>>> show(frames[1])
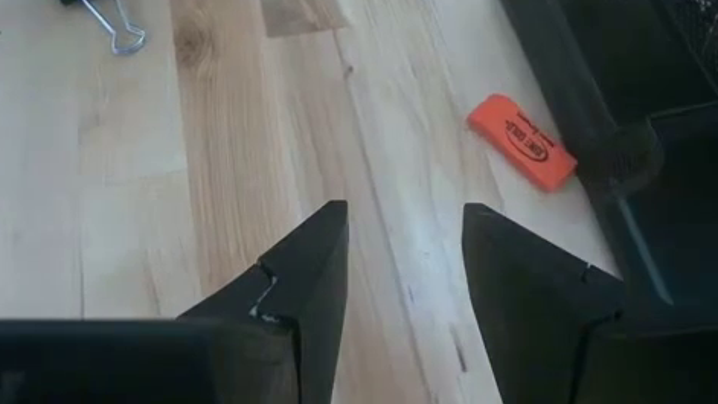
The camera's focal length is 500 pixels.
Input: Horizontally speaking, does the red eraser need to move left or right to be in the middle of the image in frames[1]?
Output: left
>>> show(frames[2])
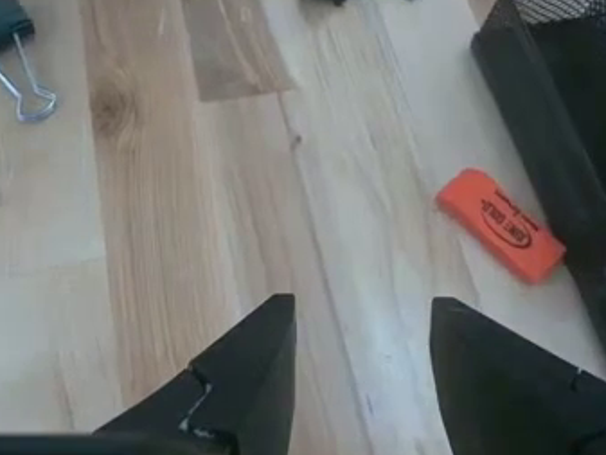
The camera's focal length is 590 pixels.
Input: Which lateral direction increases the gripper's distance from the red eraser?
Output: left
